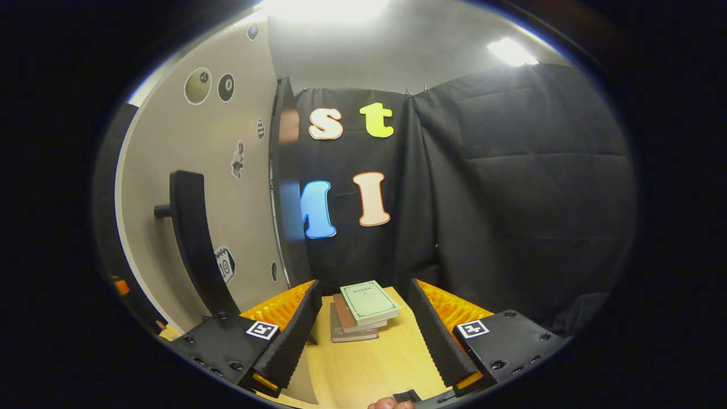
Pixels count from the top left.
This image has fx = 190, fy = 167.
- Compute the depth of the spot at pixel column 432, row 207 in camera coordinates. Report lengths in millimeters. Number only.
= 950
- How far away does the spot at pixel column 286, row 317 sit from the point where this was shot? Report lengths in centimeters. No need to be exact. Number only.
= 8
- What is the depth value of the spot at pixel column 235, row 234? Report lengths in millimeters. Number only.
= 179
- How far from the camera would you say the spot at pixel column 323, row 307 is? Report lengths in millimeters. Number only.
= 652
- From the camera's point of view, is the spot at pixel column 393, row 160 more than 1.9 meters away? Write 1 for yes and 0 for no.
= 0
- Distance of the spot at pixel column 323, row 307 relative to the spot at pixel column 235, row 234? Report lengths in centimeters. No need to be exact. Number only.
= 64
